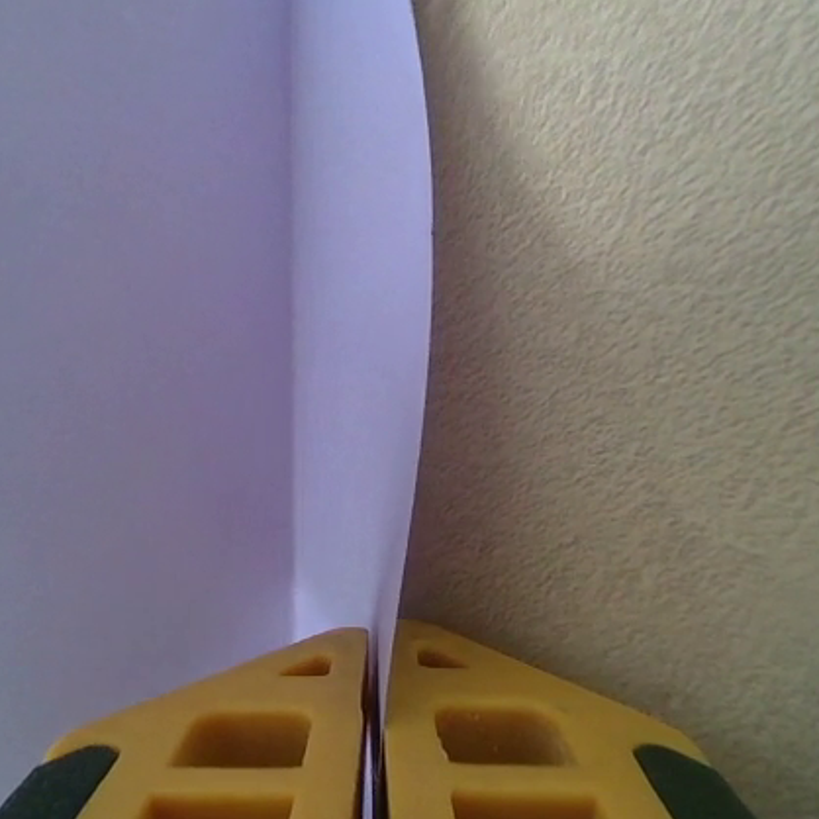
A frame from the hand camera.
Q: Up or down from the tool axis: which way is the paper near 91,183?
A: up
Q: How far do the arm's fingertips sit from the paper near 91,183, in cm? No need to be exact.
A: 7 cm
